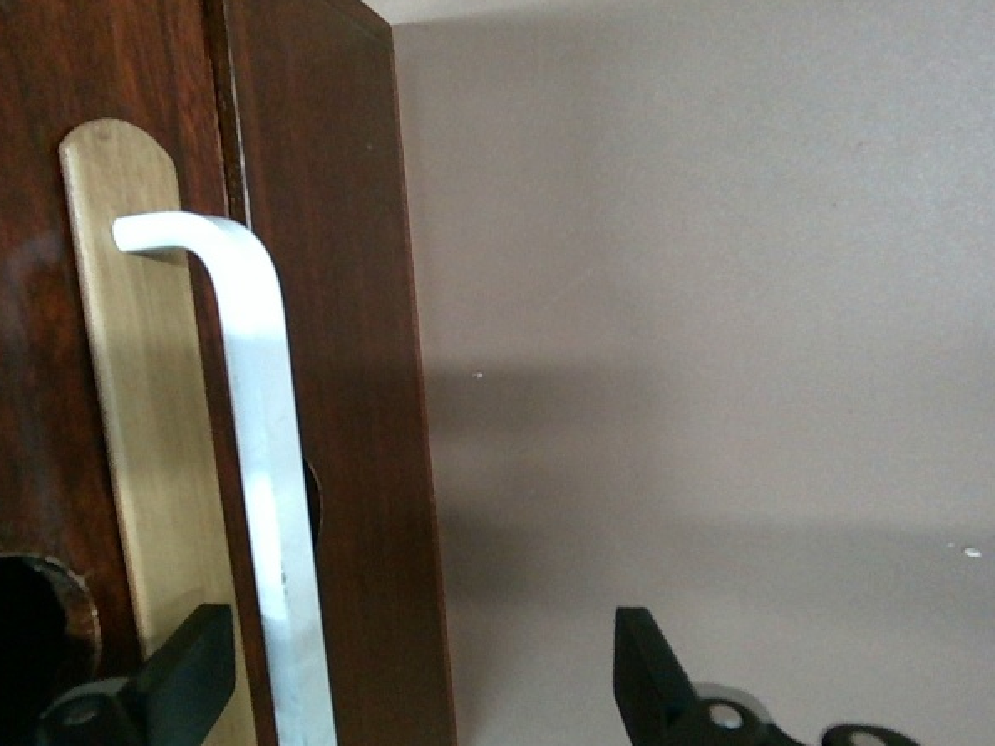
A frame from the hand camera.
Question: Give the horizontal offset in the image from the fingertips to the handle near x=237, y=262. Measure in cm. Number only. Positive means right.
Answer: -3.5

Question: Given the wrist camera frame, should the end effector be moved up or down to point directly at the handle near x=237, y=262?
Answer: up

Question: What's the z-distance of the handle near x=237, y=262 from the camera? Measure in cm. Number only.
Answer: 12.8

